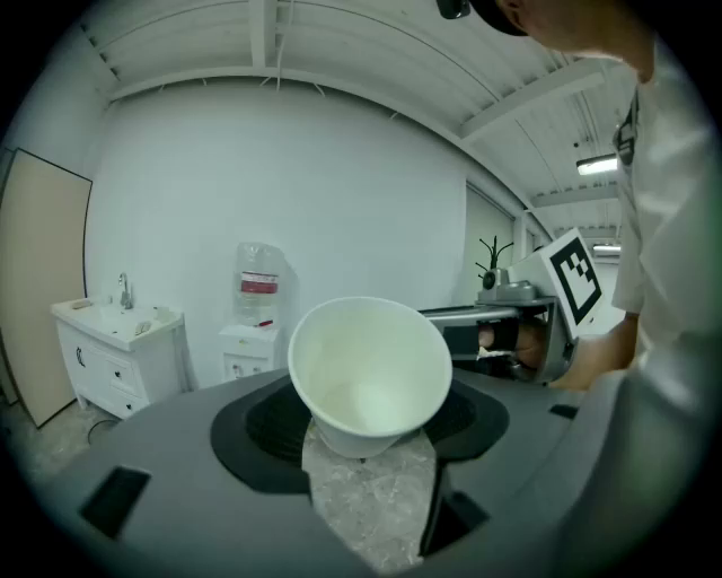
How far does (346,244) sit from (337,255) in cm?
10.0

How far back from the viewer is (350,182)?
3.581 feet

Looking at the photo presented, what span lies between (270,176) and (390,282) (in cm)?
112.4

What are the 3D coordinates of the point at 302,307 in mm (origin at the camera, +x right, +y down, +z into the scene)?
(-385, 132, 1071)

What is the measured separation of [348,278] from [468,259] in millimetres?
1438

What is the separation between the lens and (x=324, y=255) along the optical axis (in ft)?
3.572

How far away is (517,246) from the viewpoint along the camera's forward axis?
7.030ft

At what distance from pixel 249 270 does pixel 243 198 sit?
539 millimetres

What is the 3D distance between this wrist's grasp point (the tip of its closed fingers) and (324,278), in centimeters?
103.2

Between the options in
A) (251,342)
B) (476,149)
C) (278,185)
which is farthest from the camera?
(476,149)

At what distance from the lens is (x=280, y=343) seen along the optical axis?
904 millimetres

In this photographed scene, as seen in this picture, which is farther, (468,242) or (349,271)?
(468,242)

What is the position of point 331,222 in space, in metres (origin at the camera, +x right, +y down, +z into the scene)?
(-0.206, -0.429, 1.082)

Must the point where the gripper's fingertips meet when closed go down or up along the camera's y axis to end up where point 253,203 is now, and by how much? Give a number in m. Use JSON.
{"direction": "up", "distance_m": 0.580}

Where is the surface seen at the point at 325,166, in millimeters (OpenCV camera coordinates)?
(-252, -836, 1019)

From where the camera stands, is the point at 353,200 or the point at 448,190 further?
the point at 448,190

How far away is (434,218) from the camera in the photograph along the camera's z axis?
1.371m

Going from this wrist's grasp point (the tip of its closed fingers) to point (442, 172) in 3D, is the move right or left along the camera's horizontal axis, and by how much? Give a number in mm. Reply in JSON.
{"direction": "right", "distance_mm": 769}

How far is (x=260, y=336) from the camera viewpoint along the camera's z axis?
30.14 inches

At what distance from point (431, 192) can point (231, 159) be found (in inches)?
61.87

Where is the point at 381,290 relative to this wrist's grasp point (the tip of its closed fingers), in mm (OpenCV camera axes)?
(140, -29, 1150)

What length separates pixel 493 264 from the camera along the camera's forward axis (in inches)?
50.02

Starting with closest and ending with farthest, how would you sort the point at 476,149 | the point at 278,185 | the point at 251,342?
the point at 251,342 < the point at 278,185 < the point at 476,149

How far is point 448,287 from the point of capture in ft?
4.943

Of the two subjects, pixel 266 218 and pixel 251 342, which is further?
pixel 266 218

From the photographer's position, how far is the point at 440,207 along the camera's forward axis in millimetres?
1385

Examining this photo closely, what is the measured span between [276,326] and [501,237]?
2.900m
